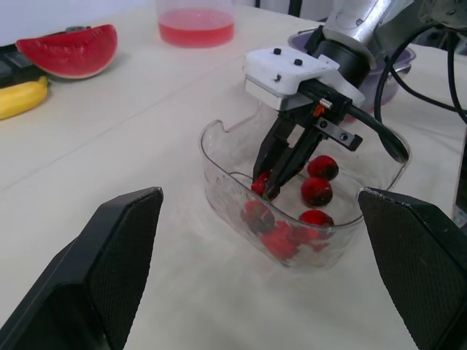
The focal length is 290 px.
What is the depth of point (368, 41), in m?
0.222
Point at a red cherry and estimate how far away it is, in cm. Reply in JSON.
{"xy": [317, 189], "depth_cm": 26.9}
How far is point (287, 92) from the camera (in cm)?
18.6
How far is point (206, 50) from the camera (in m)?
0.563
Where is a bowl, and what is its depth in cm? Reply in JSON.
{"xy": [230, 163], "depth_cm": 31.1}
